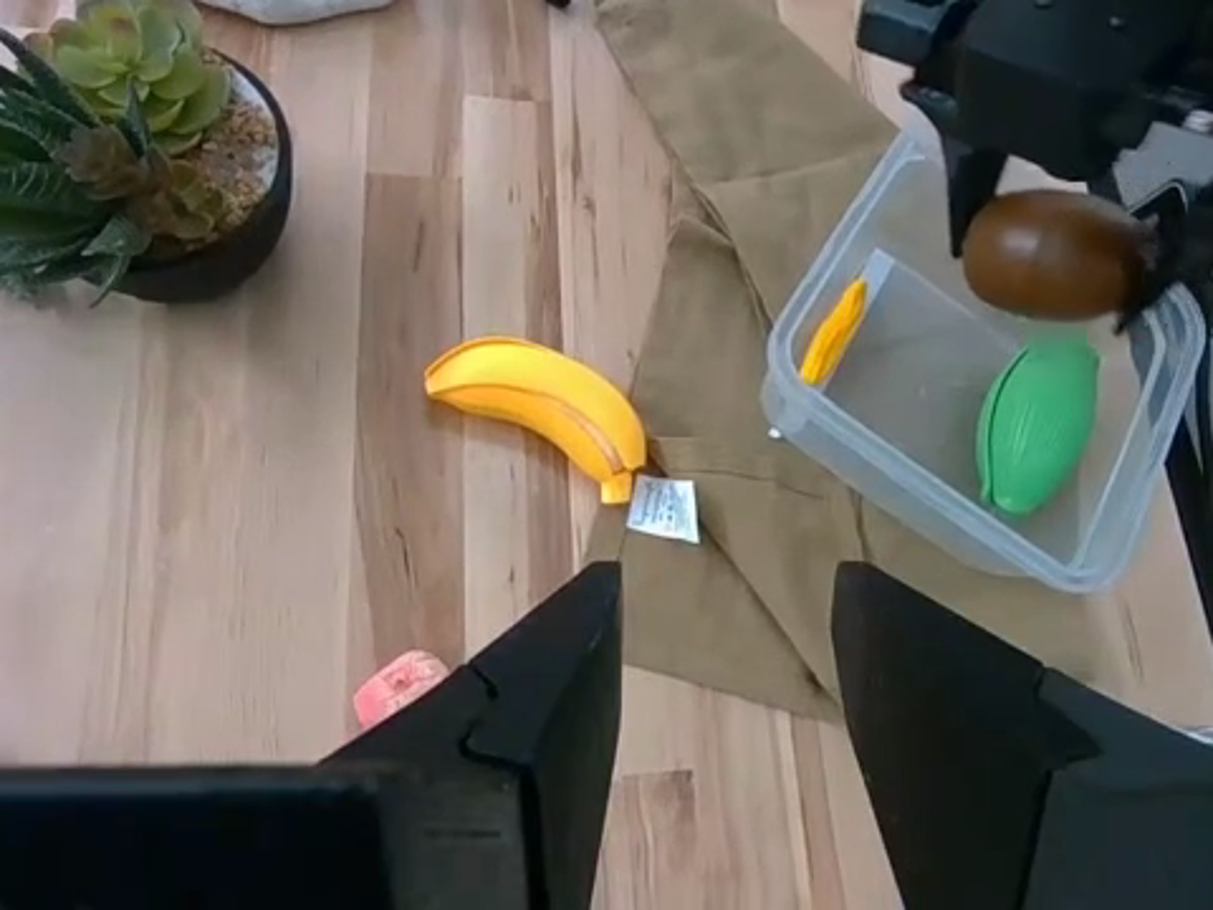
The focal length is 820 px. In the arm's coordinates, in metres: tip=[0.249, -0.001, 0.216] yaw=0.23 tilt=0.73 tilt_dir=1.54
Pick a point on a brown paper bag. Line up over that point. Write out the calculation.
Brown paper bag: at (724, 380)
Going straight down, the gripper lands at: (566, 710)
Offset right in the image: about 0.067 m
Offset up in the image: about 0.149 m
Image right, in the arm's axes = (cos(yaw), sin(yaw)) = (cos(0.23), sin(0.23)) = (0.974, 0.228)
Image up, in the arm's axes = (-sin(yaw), cos(yaw)) = (-0.228, 0.974)
Move = offset right * image right + offset up * image up = 0.067 * (0.974, 0.228) + 0.149 * (-0.228, 0.974) = (0.031, 0.160) m
New position = tip + move = (0.249, -0.001) + (0.031, 0.160) = (0.280, 0.159) m
Length of the move = sqrt(0.031^2 + 0.160^2) = 0.163 m
Lined up already (within 0.02 m)? 0.163 >= 0.02, so no
